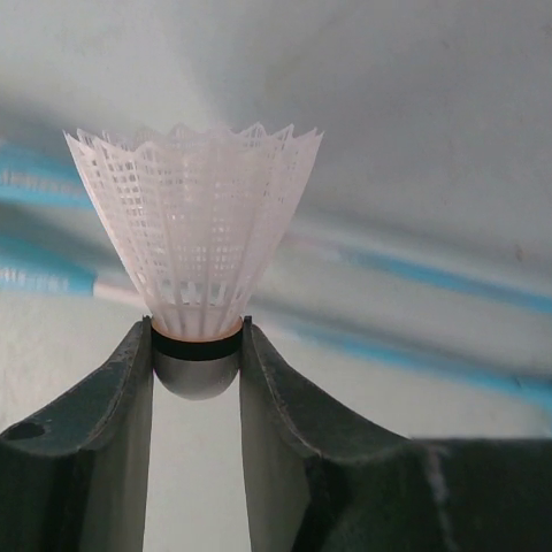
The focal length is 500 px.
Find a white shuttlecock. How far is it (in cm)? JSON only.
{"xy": [193, 192], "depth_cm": 11.8}
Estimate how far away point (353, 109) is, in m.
0.19
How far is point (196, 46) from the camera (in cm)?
18.0
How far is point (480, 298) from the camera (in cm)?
20.7
